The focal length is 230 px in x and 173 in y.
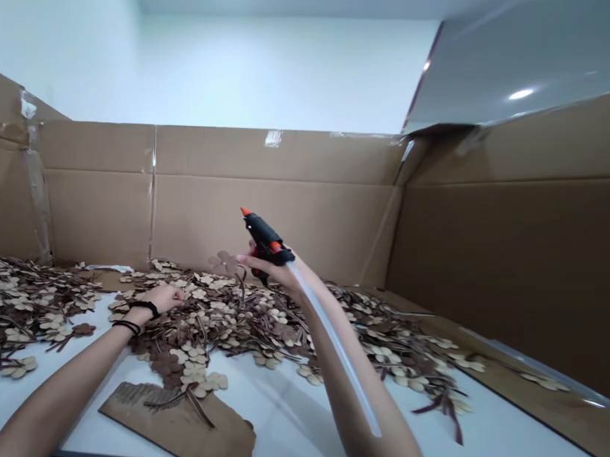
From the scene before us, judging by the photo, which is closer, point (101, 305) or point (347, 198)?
point (101, 305)

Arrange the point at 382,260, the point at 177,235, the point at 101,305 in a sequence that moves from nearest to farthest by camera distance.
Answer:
the point at 101,305 < the point at 177,235 < the point at 382,260

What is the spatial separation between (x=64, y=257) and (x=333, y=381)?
83.7 centimetres

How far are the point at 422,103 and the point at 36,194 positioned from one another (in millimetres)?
2548

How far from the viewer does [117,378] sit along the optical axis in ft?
0.820

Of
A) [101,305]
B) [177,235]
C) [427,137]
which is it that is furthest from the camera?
[427,137]

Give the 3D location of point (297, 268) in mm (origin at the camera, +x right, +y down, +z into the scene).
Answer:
(-8, 62, 301)

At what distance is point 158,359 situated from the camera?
30.9cm

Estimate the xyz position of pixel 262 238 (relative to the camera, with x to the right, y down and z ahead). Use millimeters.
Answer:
(-50, 16, 315)

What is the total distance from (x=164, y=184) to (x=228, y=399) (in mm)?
665

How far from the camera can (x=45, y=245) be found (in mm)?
474

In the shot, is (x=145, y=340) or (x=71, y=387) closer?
(x=71, y=387)

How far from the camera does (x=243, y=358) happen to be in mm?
403

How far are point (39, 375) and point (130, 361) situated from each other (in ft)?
0.447

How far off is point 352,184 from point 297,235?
0.249 metres

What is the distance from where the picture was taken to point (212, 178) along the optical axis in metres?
0.677

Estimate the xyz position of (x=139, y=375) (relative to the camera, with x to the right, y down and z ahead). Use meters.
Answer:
(-0.227, 0.302, 0.274)

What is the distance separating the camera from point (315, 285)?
0.302 metres

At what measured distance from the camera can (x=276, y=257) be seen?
304mm

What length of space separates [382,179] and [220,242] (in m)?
0.530

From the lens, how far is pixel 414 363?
522 millimetres

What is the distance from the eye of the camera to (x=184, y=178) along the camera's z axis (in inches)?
25.22

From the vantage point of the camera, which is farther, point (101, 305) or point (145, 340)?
point (101, 305)
